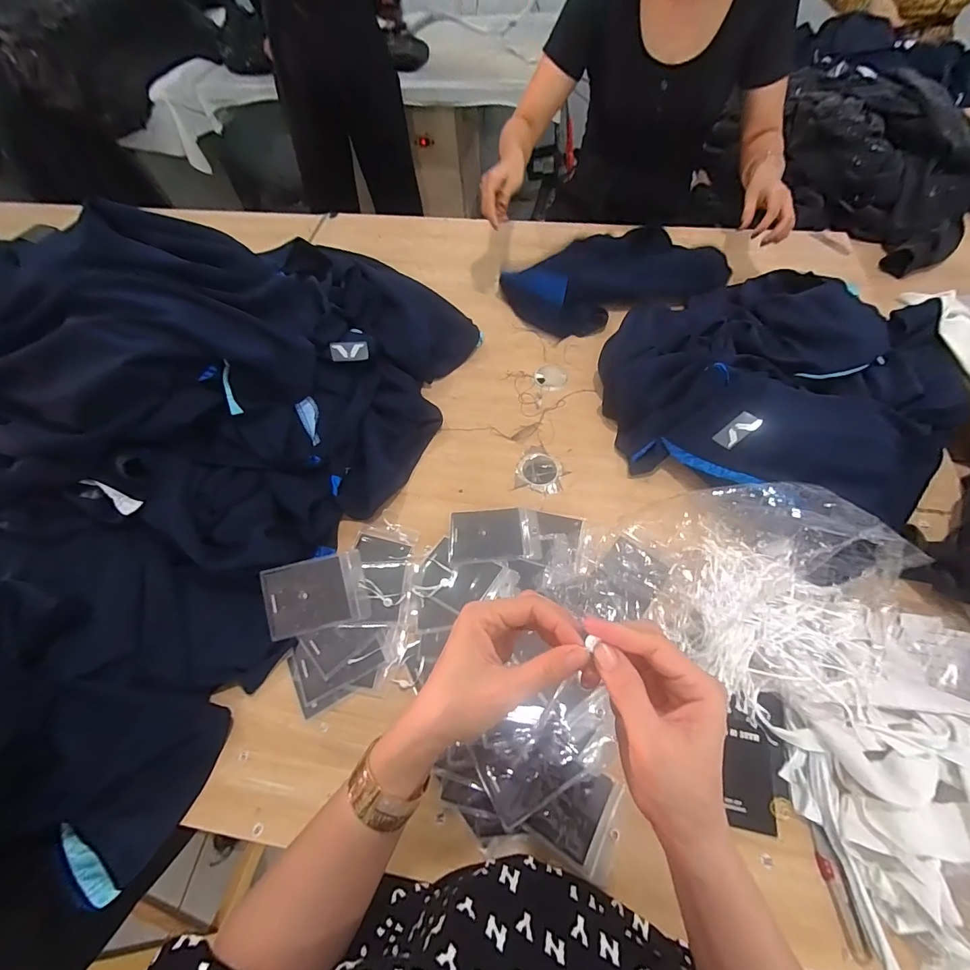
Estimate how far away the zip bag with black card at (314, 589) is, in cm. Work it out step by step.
Edges: (265, 608), (364, 584)
Real span ≈ 13.4 cm
Span in the image = √((364 - 265)² + (608 - 584)²) = 102 px
Focal length ≈ 430 px
Depth = focal length · real span / span in the image = 430 · 13.4 / 102 = 56.5 cm
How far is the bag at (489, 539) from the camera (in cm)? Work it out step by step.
Edges: (448, 537), (540, 532)
Real span ≈ 13.2 cm
Span in the image = √((540 - 448)² + (537 - 532)²) = 92 px
Depth = focal length · real span / span in the image = 430 · 13.2 / 92 = 61.7 cm
